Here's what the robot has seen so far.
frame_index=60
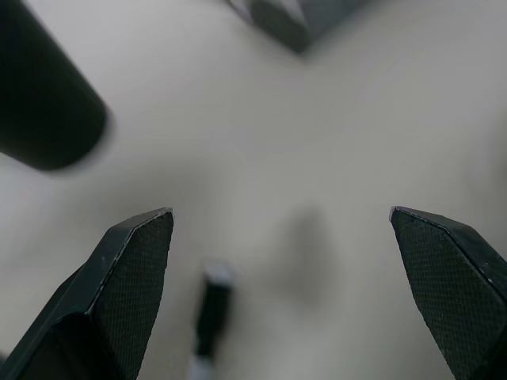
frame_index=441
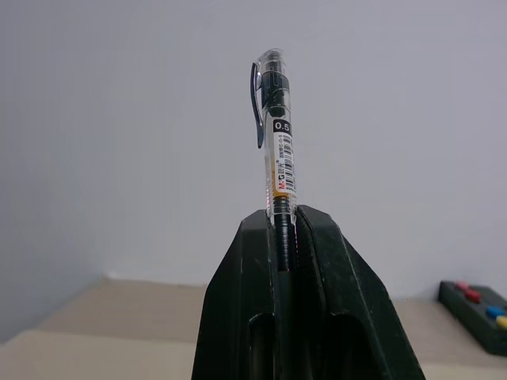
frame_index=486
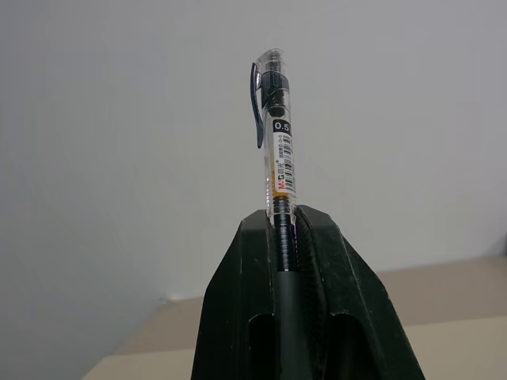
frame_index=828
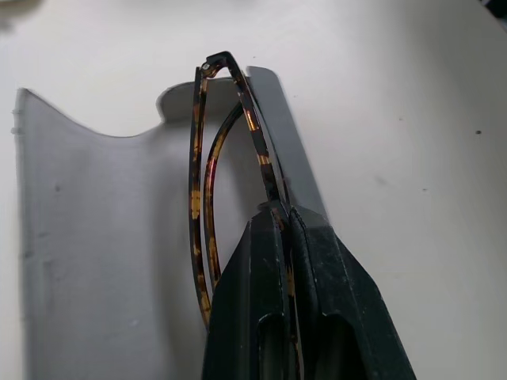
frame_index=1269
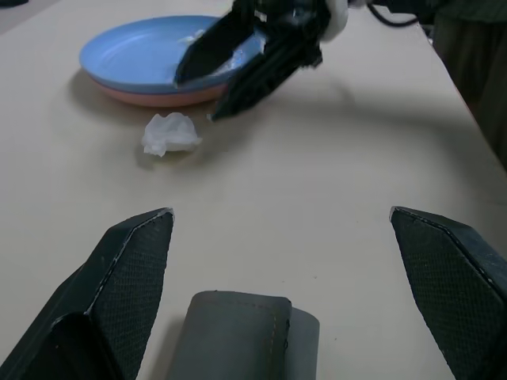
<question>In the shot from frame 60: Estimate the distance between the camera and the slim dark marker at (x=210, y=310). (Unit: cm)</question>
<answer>14.2</answer>
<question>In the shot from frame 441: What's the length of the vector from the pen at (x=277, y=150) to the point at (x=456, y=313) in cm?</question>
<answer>61.2</answer>
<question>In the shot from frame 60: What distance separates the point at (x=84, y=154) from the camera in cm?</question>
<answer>20.1</answer>
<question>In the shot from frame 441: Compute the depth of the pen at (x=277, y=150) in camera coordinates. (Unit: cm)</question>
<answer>10.3</answer>
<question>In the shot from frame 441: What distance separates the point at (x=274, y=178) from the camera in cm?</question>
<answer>9.9</answer>
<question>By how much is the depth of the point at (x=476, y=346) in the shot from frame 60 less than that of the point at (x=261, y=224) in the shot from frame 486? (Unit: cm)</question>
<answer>2.5</answer>
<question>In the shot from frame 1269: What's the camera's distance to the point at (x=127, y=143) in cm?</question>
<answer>27.8</answer>
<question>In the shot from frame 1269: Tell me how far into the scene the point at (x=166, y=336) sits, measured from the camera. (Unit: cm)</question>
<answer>16.8</answer>
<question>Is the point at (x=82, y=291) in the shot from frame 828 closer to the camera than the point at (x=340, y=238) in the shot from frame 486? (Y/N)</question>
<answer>N.</answer>
